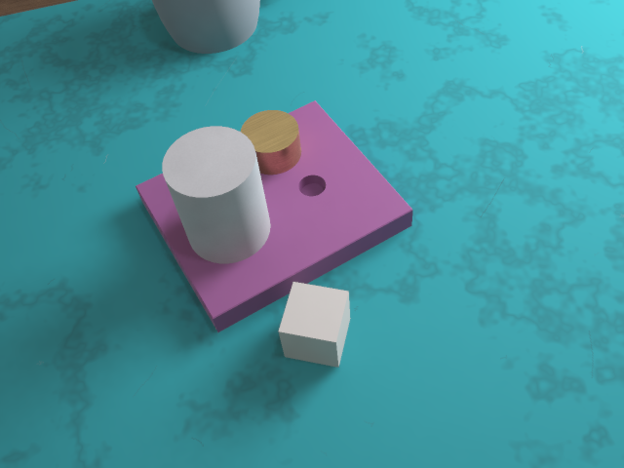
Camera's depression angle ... 54°
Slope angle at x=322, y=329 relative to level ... 0°
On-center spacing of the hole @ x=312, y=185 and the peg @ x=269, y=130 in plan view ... 0.033 m
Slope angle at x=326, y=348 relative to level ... 90°
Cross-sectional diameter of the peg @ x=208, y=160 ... 0.043 m
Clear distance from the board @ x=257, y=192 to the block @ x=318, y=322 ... 0.010 m
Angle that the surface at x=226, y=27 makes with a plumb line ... 8°
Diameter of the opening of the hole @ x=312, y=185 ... 0.015 m
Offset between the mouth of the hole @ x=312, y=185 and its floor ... 0.007 m
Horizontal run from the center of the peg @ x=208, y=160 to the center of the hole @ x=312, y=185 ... 0.051 m
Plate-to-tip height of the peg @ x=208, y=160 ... 0.054 m
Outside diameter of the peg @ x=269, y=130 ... 0.032 m
